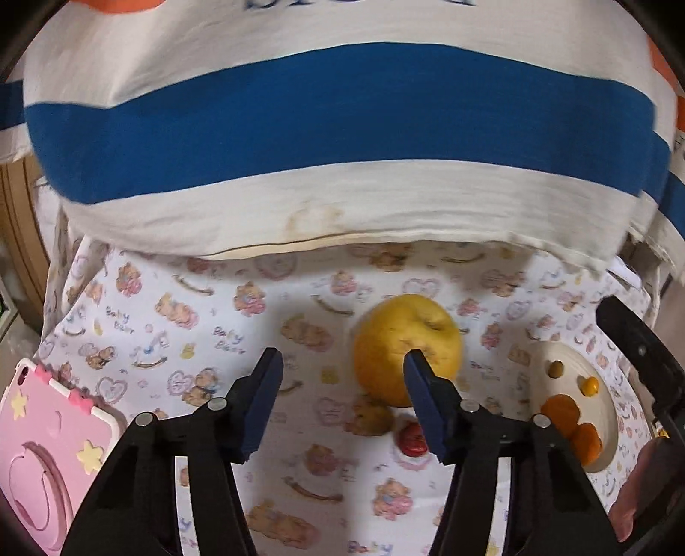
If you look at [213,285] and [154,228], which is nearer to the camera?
[154,228]

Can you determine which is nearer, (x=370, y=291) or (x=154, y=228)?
(x=154, y=228)

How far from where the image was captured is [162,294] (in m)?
0.212

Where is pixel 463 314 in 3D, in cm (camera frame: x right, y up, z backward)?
(12.7, -3.0, -25.3)

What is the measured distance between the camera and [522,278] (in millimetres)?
220

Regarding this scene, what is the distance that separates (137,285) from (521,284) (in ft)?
1.272

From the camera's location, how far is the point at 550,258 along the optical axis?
0.662 ft

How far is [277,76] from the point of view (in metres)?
0.095

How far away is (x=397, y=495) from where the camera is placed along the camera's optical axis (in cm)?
13.9

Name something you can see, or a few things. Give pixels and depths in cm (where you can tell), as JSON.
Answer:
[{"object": "big yellow apple", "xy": [400, 342], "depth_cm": 16.8}, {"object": "small red fruit", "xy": [412, 439], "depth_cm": 15.9}, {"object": "pink tablet case", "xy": [47, 453]}, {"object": "cream plate", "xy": [570, 357]}, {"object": "small brownish fruit", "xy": [373, 421], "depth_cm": 18.6}]

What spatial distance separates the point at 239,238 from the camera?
0.417ft

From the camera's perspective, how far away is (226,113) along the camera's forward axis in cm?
10.2

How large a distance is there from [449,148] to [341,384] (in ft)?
0.621

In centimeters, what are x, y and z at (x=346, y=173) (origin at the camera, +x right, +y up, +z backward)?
(0.3, 5.4, -11.9)

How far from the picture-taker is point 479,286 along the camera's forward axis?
23.0cm

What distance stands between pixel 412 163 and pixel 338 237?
5.4 centimetres

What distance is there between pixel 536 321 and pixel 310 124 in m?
0.325

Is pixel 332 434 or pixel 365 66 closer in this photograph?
pixel 365 66
